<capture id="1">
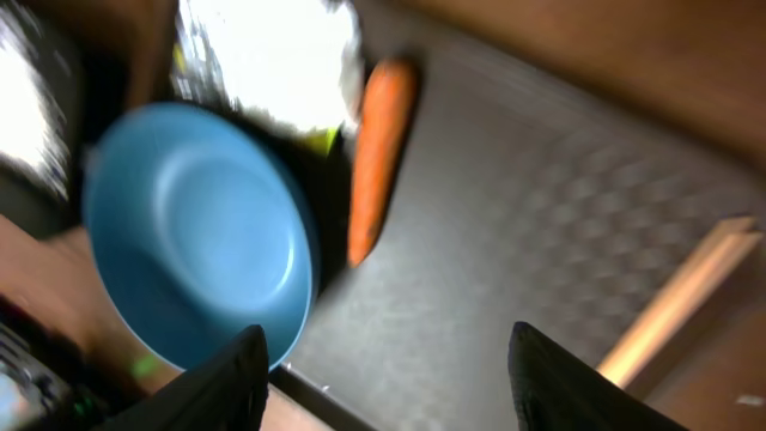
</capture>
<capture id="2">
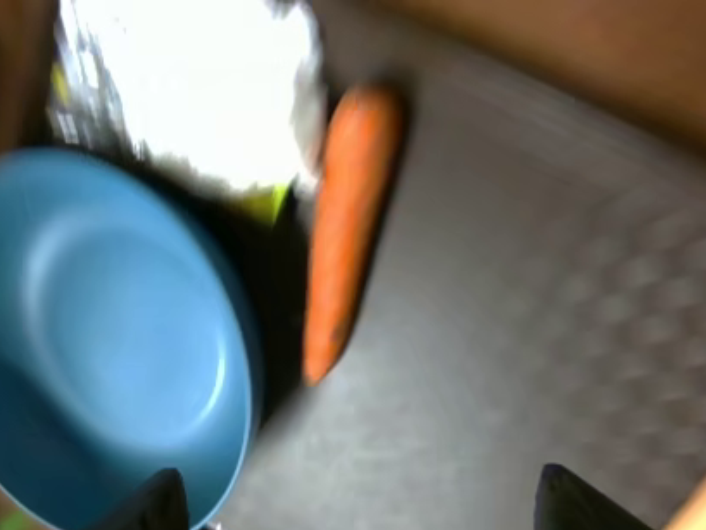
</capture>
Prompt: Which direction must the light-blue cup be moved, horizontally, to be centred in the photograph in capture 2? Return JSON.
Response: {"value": "right"}

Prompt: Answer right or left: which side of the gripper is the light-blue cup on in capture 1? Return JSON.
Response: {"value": "left"}

